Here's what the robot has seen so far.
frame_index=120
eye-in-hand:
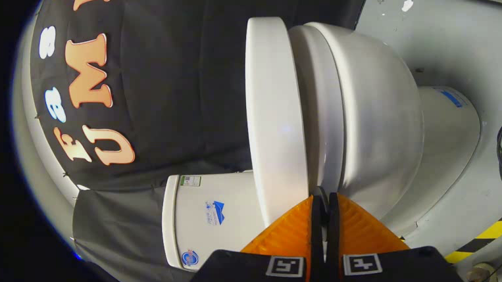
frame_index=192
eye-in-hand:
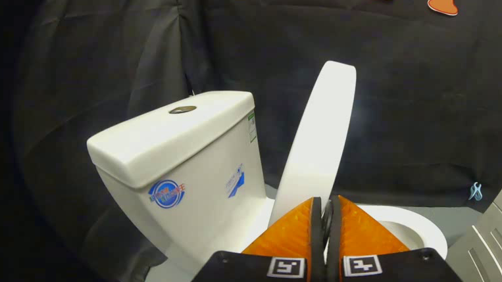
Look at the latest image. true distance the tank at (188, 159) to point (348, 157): 94.5 cm
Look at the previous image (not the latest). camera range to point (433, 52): 36.6 cm
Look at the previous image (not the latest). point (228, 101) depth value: 112.5 cm
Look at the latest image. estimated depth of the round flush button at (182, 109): 36.7 cm
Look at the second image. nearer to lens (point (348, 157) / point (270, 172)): point (348, 157)
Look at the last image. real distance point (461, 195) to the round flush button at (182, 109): 155.3 cm
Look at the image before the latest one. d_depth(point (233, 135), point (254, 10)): 56.2 cm
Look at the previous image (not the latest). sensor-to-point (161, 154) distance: 137.0 cm
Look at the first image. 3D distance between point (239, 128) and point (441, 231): 114.2 cm
